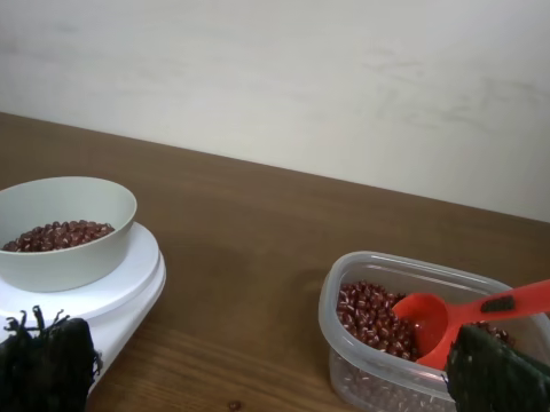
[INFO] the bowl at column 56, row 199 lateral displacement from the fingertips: 20.6 cm left
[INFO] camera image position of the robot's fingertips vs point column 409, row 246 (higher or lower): lower
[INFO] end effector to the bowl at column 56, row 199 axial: 24.2 cm
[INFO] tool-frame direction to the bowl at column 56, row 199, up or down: down
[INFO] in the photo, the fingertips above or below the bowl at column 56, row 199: below
